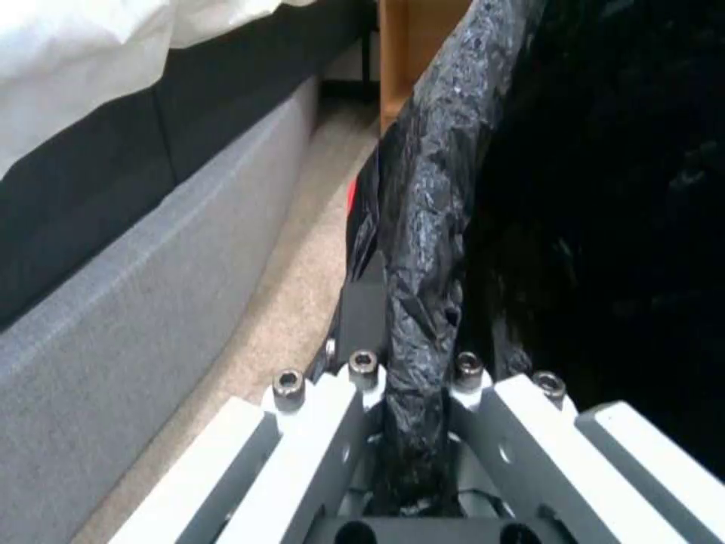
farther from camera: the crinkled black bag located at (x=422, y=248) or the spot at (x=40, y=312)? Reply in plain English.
Between the crinkled black bag located at (x=422, y=248) and the spot at (x=40, y=312), the more distant from the lens is the spot at (x=40, y=312).
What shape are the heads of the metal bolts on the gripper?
The bolt heads are round, like short cylinders, with a socket in the top.
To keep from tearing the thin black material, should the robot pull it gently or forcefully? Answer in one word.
Gently
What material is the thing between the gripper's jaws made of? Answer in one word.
Plastic
